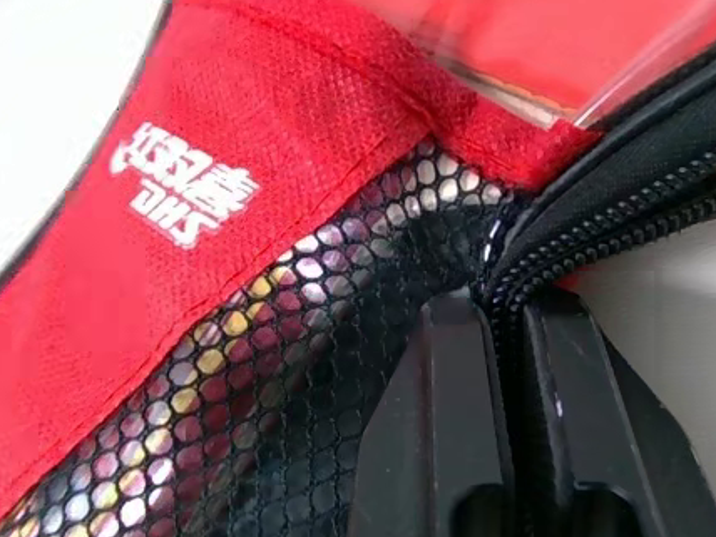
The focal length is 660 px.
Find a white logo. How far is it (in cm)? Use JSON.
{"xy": [189, 193], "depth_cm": 10.6}
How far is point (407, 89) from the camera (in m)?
0.100
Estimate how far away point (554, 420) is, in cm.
6.6
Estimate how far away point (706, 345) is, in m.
0.092
